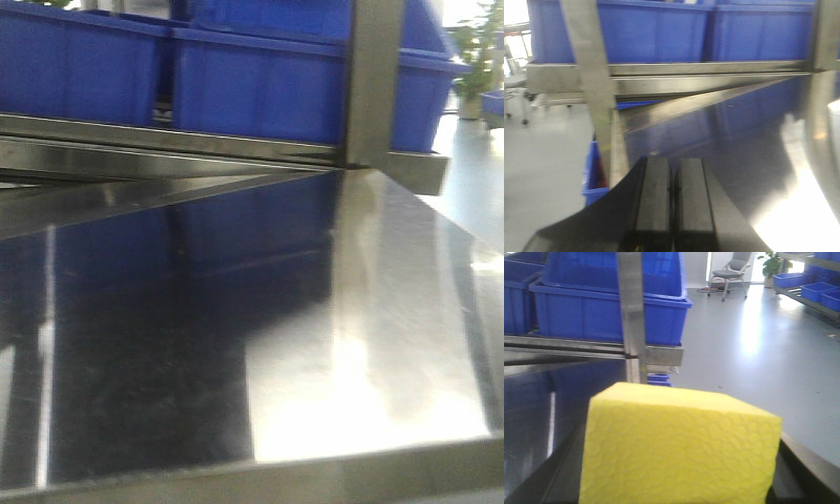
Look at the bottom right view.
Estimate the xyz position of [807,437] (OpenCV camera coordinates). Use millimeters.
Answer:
(924, 458, 1779)

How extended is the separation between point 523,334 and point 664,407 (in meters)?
0.828

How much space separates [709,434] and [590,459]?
1.41 inches

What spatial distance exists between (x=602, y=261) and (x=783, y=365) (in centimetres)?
225.9

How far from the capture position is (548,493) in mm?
73

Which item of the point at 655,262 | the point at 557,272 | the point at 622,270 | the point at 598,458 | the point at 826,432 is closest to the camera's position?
the point at 598,458

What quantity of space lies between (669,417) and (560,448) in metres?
0.046

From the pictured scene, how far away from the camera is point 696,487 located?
8.0 centimetres

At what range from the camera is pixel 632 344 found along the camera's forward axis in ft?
2.487

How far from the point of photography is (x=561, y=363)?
0.749m

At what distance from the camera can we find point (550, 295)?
2.366 feet

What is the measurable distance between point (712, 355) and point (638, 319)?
2265mm

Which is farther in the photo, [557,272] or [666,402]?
[557,272]

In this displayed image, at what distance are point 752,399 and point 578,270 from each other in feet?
5.450

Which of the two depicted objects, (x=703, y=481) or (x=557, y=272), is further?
(x=557, y=272)

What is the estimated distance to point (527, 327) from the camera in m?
0.791

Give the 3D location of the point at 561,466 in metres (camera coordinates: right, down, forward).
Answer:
(-0.035, 0.031, 0.086)

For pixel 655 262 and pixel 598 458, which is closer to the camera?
pixel 598 458

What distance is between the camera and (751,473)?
0.082 meters

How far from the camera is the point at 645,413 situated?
0.076 metres

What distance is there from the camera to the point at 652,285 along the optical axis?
1.132 meters

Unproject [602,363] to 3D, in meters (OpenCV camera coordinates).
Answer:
(-0.195, -0.018, 0.739)

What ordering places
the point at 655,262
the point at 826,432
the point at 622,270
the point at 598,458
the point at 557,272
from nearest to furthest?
the point at 598,458 → the point at 622,270 → the point at 557,272 → the point at 655,262 → the point at 826,432
